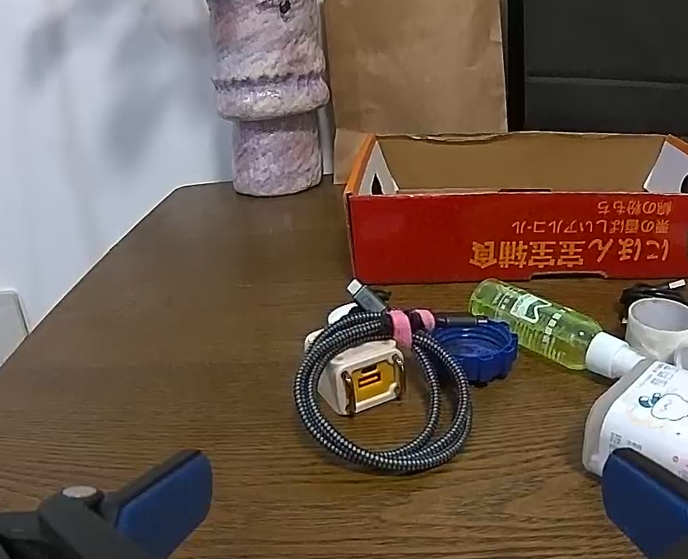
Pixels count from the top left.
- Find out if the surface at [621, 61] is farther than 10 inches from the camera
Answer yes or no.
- Yes.
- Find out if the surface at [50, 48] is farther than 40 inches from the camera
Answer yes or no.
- No.
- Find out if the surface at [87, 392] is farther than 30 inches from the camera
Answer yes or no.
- No.
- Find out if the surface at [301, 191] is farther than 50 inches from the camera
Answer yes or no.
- No.
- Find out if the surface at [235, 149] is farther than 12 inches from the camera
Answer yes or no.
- Yes.
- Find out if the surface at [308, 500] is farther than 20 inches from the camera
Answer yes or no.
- No.
